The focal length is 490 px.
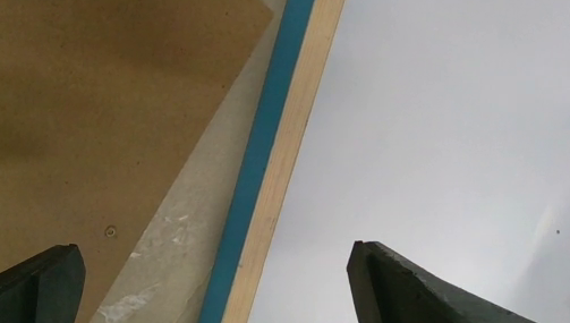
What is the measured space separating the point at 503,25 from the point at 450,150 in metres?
0.074

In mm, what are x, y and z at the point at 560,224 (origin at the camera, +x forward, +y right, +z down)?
(398, 215, 50)

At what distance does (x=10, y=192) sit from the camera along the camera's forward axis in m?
0.171

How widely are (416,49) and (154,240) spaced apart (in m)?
0.161

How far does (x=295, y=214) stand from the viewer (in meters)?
0.250

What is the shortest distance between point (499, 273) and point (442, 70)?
18.6 cm

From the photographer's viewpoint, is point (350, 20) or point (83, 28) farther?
point (350, 20)

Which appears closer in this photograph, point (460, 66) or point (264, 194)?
point (264, 194)

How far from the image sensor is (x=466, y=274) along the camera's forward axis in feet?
1.153

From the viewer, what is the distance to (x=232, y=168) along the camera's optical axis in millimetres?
221

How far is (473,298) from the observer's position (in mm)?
103

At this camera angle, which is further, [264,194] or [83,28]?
[264,194]

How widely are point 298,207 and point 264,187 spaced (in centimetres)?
4.1

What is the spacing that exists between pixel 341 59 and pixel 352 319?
163 mm

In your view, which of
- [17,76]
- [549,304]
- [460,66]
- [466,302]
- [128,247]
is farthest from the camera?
[549,304]

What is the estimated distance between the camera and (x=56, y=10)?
16.0cm

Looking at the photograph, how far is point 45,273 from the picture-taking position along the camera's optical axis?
11.4 centimetres

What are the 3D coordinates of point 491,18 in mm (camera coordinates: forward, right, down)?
(275, 111, -77)

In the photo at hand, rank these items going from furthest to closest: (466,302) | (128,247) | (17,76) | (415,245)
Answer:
(415,245), (128,247), (17,76), (466,302)

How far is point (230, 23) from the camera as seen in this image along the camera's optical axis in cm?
19.6

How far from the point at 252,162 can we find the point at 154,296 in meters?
0.078

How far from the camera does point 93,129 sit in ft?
0.592

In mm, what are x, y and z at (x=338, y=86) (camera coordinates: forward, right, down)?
(236, 25, -36)
